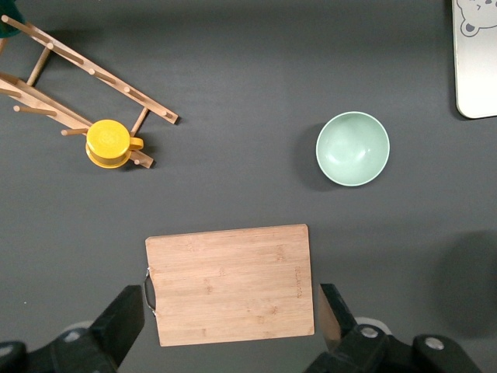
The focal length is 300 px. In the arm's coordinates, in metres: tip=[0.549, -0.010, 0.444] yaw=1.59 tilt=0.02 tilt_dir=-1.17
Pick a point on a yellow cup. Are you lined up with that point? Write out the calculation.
Yellow cup: pixel (111, 144)
Where the gripper would land: (249, 199)
Offset right in the image: about -0.225 m
Offset up in the image: about 0.110 m
Image right, in the arm's axes = (cos(yaw), sin(yaw)) = (cos(1.59), sin(1.59)) = (-0.019, 1.000)
Image up, in the arm's axes = (-sin(yaw), cos(yaw)) = (-1.000, -0.019)
Move = offset right * image right + offset up * image up = -0.225 * (-0.019, 1.000) + 0.110 * (-1.000, -0.019) = (-0.106, -0.227) m
Goal = tip + move = (0.549, -0.010) + (-0.106, -0.227) = (0.443, -0.237) m
Distance to move = sqrt((-0.106)^2 + (-0.227)^2) = 0.251 m
Lined up (within 0.02 m)? 0.251 >= 0.02, so no
